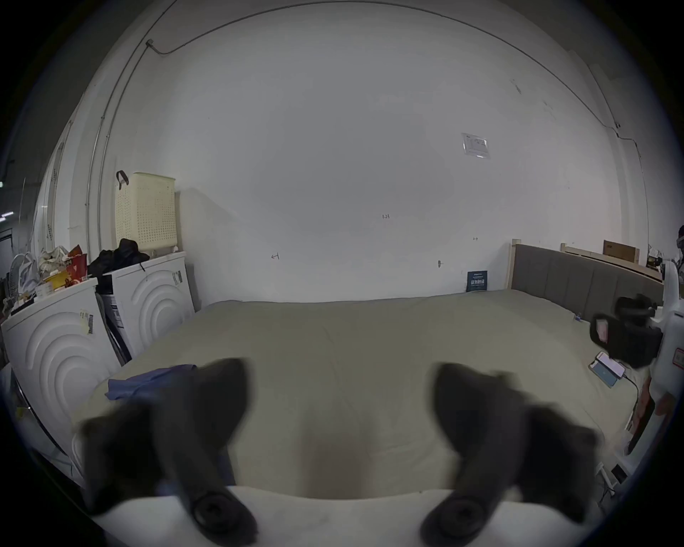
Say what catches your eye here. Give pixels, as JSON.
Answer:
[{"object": "cream basket", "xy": [146, 210]}]

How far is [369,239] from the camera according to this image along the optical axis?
111.4 centimetres

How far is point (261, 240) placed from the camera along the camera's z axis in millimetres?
1111

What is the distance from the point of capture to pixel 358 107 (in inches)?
36.75

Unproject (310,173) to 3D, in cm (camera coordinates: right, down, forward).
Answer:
(-17.9, -56.5, 103.0)

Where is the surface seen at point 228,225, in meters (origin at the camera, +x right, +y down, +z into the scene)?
(-0.694, -0.296, 1.088)

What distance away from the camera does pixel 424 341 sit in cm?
65.3

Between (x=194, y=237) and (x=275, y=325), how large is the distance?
2.862ft

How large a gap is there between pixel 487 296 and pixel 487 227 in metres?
0.467

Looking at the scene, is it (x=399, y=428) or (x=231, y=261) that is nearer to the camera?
(x=399, y=428)

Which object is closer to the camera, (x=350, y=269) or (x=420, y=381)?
(x=420, y=381)

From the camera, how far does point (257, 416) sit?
1.197 ft

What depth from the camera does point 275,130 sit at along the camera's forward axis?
960 mm

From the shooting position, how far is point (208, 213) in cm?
106.6

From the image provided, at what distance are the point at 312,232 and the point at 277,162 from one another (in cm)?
46.5

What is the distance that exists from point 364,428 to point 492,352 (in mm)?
491

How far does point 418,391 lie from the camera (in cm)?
42.9
